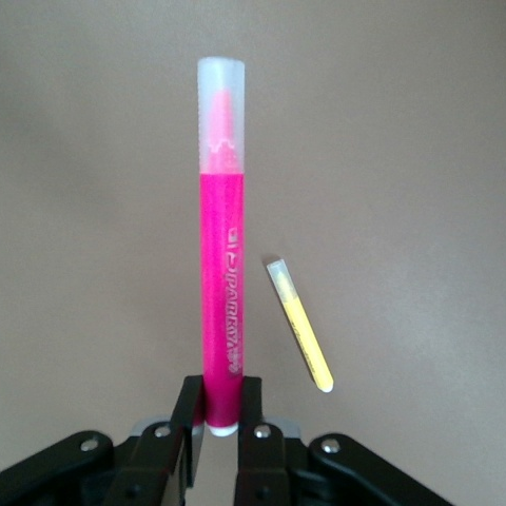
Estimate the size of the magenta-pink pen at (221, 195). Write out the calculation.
Real span ≈ 13.0 cm
Opposite edges: (221, 58), (221, 435)
Span in the image = 435 - 58 = 377 px
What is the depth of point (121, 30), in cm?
30.4
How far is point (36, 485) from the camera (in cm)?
9.5
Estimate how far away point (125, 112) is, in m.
0.317
